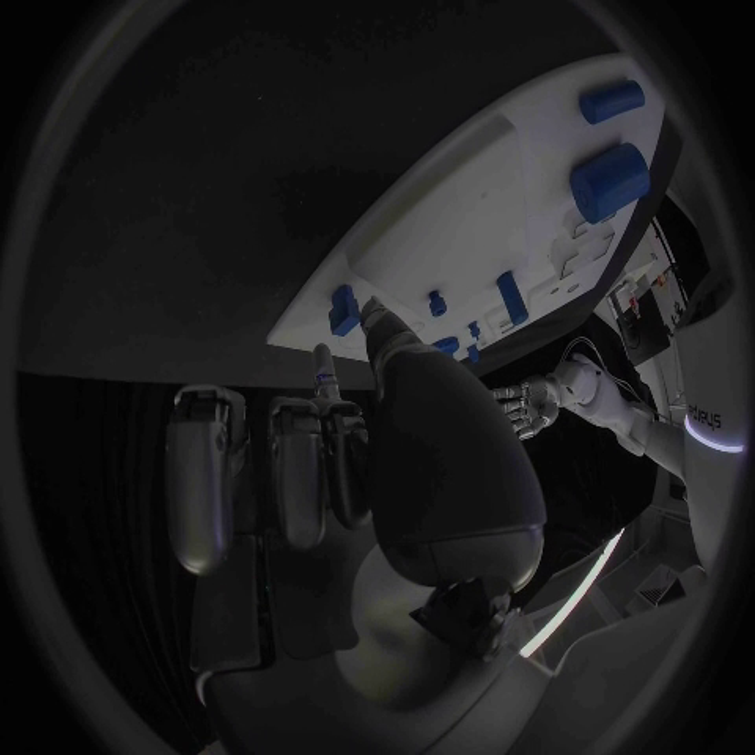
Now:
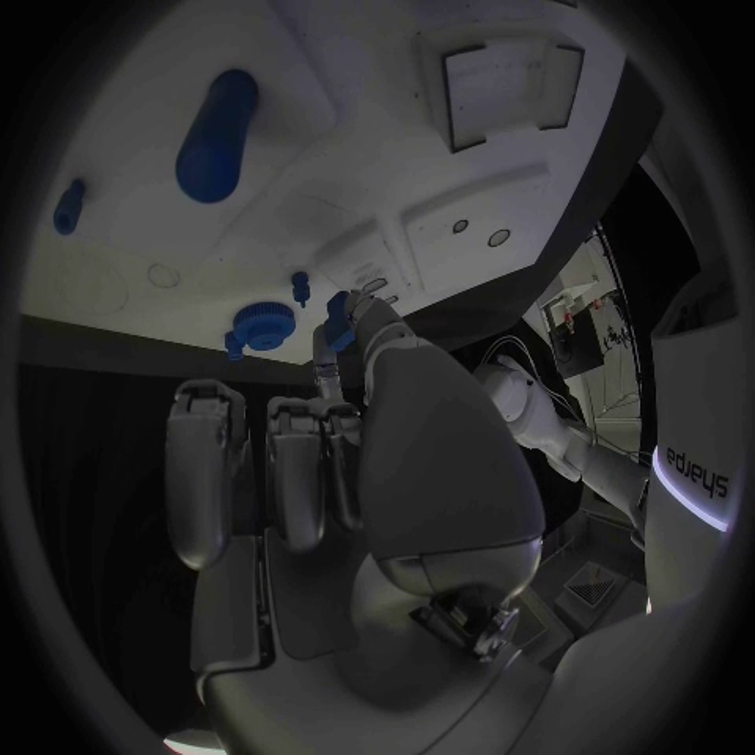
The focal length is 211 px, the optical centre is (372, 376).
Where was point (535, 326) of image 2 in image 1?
[605, 317]
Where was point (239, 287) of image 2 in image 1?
[443, 330]
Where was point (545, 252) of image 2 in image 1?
[600, 278]
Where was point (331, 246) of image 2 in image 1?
[495, 309]
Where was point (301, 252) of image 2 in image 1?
[481, 312]
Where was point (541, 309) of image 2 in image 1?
[608, 296]
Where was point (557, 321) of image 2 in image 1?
[623, 307]
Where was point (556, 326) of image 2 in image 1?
[622, 312]
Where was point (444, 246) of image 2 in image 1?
[544, 299]
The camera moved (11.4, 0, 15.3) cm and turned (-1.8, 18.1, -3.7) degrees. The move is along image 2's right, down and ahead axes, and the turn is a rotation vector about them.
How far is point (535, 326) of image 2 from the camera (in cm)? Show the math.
In image 1: (605, 317)
Lens distortion: too large to triangulate
Depth by eye ≈ 137.3 cm
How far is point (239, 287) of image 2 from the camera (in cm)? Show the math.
In image 1: (443, 330)
Lens distortion: too large to triangulate
Depth by eye ≈ 14.1 cm
